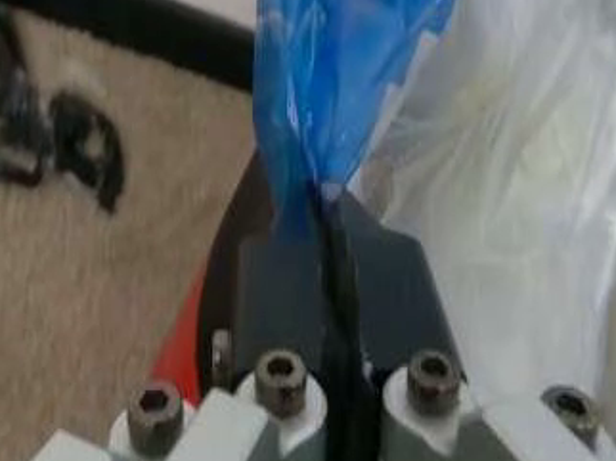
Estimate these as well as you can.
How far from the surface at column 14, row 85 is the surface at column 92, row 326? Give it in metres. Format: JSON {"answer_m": 0.155}
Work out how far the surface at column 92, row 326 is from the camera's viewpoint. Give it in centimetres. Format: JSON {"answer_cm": 41.8}
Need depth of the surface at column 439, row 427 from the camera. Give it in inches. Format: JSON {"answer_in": 3.5}
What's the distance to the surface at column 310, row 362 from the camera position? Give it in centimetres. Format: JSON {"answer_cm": 9.5}
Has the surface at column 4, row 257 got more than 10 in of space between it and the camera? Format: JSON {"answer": true}
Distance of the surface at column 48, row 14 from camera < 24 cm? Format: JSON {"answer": false}
